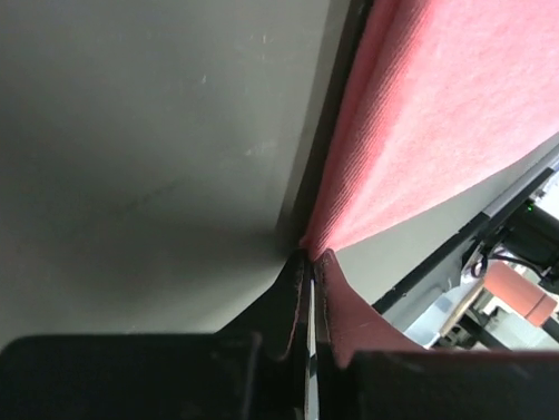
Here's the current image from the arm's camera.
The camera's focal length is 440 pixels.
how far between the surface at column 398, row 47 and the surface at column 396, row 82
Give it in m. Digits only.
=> 0.009
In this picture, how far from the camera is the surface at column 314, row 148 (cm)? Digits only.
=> 11.6
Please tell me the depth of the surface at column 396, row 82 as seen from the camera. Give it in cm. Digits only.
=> 10.0
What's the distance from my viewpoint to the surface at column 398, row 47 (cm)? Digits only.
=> 9.4
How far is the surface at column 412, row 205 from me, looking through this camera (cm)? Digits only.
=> 16.6
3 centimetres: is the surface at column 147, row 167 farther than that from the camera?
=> Yes
